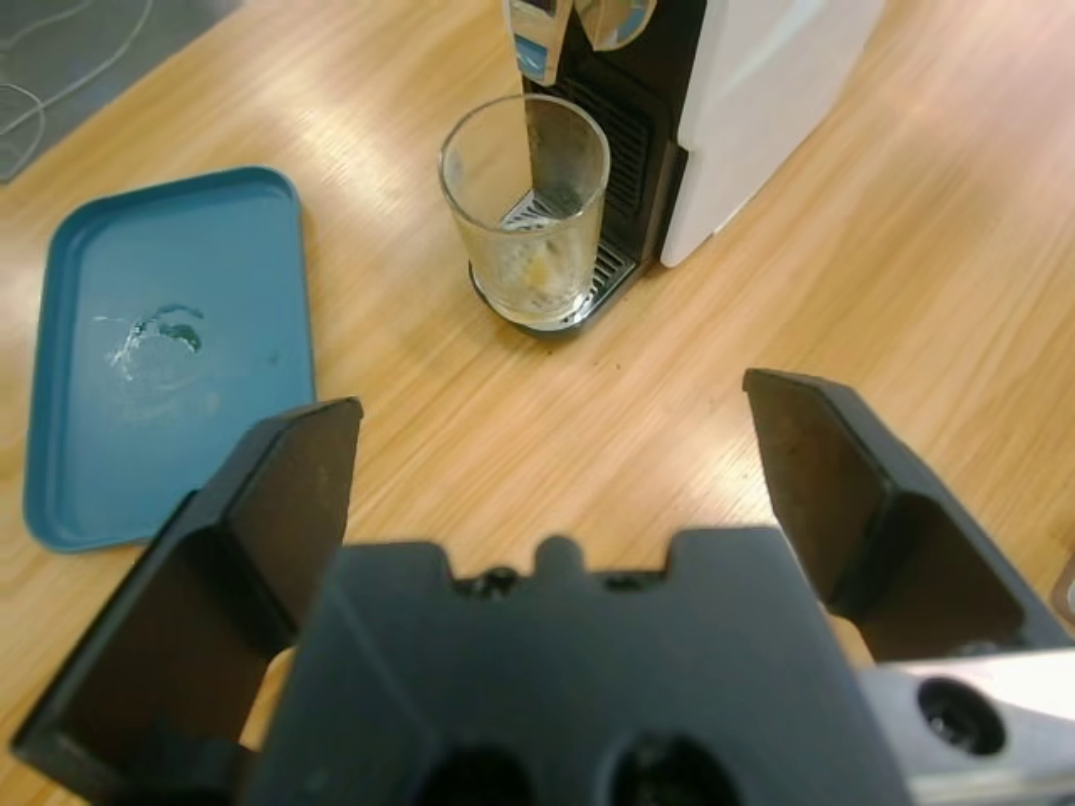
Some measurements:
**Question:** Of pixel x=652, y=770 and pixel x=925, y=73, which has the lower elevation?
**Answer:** Pixel x=925, y=73

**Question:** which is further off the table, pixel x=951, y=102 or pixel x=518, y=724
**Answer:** Pixel x=518, y=724

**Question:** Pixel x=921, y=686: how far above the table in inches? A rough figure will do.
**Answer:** About 9 inches

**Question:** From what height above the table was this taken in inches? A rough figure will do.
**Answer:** About 11 inches

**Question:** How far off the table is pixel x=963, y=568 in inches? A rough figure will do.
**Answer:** About 8 inches

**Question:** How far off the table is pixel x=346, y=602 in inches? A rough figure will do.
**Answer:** About 9 inches

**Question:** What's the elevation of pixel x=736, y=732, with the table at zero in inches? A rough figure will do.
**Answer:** About 9 inches

